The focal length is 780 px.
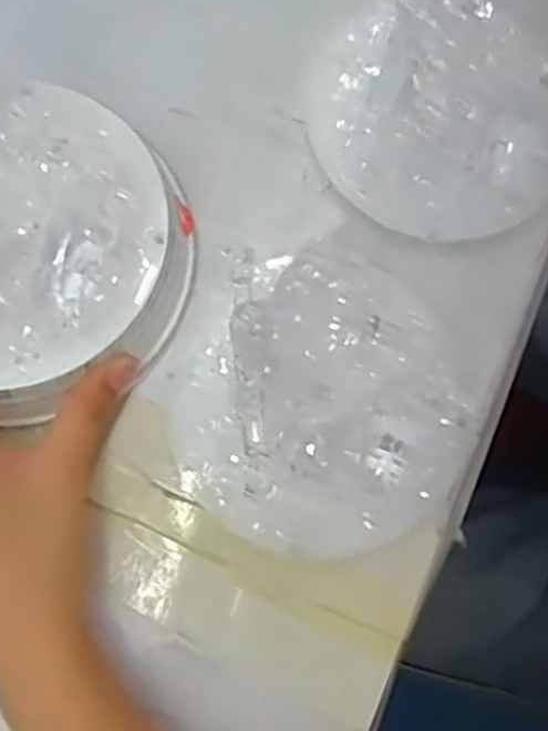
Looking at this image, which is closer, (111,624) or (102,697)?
(102,697)

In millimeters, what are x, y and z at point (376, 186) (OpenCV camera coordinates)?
(48, -84, 362)

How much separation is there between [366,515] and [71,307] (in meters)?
0.15

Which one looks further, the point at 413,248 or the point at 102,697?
the point at 413,248

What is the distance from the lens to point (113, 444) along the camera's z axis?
1.133 feet

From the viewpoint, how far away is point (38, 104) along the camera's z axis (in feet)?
1.09

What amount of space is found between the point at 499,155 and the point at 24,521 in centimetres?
26.3

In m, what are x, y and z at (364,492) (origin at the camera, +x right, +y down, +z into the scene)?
(0.038, 0.053, 0.334)

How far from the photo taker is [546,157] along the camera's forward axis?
36.5 centimetres

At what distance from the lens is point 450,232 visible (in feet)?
1.17

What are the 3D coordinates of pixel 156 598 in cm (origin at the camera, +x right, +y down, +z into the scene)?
(-4.9, 9.7, 33.5)

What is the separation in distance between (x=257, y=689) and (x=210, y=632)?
3.0cm

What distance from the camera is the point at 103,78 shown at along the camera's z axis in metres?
0.38

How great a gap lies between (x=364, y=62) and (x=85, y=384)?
20.6 cm

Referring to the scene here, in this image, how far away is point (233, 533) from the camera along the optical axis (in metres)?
0.33

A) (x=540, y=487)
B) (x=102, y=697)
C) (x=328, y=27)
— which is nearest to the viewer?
(x=102, y=697)

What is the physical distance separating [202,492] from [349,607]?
7.8 cm

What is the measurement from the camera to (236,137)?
376 millimetres

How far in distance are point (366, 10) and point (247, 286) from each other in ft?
0.52

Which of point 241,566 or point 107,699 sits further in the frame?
point 241,566

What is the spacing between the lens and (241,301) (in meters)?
0.35

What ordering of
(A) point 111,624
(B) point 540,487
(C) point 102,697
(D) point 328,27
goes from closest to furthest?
(C) point 102,697, (A) point 111,624, (D) point 328,27, (B) point 540,487

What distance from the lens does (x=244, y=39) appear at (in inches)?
15.26
